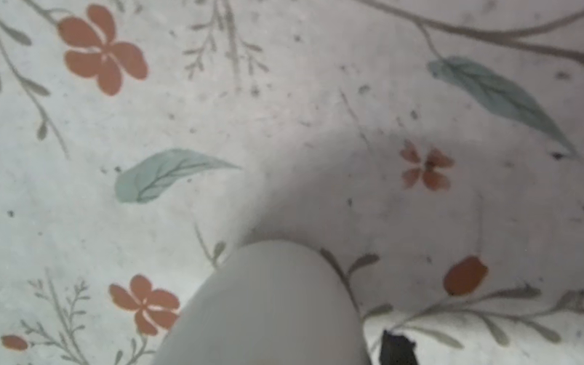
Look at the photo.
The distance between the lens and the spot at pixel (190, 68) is 4 in.
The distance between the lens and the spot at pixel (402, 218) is 4 in.
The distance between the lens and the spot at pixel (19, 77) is 4 in.
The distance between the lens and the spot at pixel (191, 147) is 4 in.
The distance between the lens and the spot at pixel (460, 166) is 4 in.
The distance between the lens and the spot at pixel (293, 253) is 4 in.
